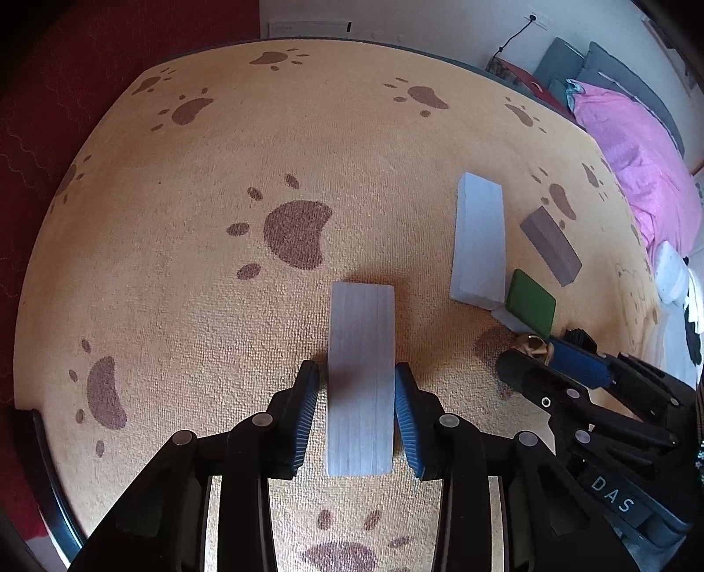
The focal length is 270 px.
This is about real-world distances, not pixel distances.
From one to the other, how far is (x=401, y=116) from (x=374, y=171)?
0.248ft

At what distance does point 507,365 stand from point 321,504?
0.396 feet

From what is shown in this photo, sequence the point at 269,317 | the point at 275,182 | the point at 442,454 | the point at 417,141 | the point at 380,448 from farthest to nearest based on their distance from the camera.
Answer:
the point at 417,141 → the point at 275,182 → the point at 269,317 → the point at 380,448 → the point at 442,454

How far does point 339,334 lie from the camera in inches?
4.68

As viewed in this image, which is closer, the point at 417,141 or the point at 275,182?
the point at 275,182

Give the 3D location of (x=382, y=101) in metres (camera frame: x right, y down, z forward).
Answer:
(0.026, -0.171, 0.190)

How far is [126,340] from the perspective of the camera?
0.114 meters

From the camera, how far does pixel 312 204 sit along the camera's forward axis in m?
0.151

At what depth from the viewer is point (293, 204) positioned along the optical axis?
5.89 inches

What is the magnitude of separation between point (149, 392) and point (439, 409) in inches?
5.61

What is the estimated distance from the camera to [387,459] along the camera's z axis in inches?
4.23

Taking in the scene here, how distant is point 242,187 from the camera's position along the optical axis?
149 millimetres

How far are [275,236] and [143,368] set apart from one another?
10.7 cm

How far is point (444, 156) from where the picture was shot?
0.586 feet

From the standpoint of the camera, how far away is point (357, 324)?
0.121 metres

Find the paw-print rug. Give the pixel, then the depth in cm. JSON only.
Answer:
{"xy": [220, 220], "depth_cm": 14.1}

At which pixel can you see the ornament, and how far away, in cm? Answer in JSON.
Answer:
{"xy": [535, 343], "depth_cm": 13.0}

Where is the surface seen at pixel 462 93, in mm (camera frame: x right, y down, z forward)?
(121, -227, 218)

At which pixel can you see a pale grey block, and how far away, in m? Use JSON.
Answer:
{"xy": [361, 379], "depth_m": 0.115}
